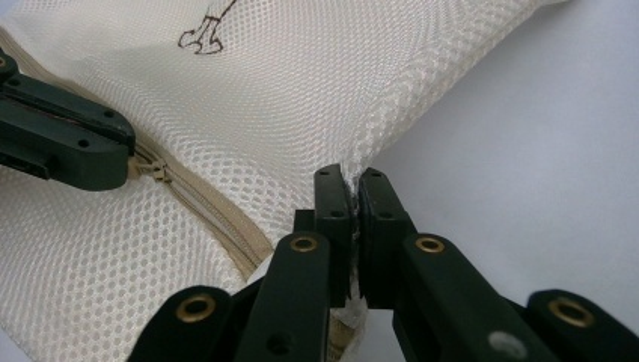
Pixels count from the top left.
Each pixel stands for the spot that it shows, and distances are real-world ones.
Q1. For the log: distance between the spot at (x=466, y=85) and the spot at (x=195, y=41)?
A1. 17.1cm

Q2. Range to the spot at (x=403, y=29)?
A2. 15.7cm

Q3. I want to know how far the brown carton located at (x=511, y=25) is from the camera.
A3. no brown carton in view

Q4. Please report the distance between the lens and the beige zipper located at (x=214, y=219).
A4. 10.1cm

